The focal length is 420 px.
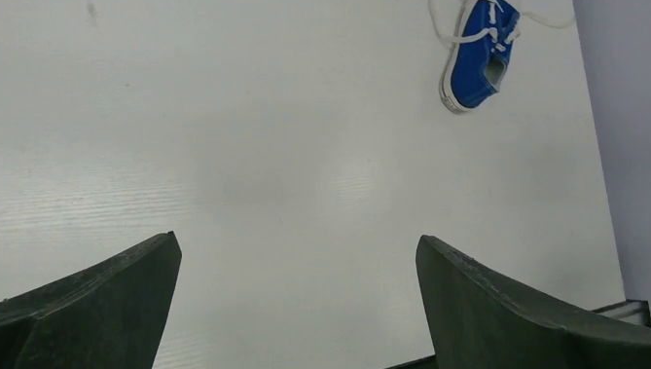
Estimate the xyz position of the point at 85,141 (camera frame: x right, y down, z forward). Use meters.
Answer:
(-0.236, -0.042, 0.406)

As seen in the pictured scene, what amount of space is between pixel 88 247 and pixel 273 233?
189 millimetres

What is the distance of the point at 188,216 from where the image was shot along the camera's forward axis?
0.440 metres

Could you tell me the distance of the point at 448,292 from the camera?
11.5 centimetres

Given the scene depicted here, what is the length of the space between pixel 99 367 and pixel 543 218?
725 mm

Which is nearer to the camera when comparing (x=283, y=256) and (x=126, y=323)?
(x=126, y=323)

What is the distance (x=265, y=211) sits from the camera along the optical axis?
0.479m

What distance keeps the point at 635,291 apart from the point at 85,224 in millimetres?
916

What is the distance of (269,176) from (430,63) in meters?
0.308

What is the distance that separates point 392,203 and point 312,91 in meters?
0.179

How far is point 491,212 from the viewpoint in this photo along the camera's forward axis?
25.27 inches

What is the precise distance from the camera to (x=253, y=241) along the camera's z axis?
46.9cm

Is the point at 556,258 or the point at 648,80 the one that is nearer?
the point at 556,258

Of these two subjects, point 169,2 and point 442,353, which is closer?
point 442,353

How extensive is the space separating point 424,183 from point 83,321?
0.539m

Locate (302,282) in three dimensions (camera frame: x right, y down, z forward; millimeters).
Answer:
(-28, 114, 488)

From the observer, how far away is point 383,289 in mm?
537

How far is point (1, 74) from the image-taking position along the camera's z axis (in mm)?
382

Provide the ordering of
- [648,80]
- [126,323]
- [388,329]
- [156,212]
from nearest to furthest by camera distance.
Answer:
[126,323]
[156,212]
[388,329]
[648,80]

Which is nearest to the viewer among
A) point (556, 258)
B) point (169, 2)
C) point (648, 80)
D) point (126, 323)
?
point (126, 323)

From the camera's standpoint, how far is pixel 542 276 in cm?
68.3

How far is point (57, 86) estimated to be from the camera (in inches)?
15.80

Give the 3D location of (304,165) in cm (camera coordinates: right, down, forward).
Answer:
(-2.6, -2.3, 51.0)
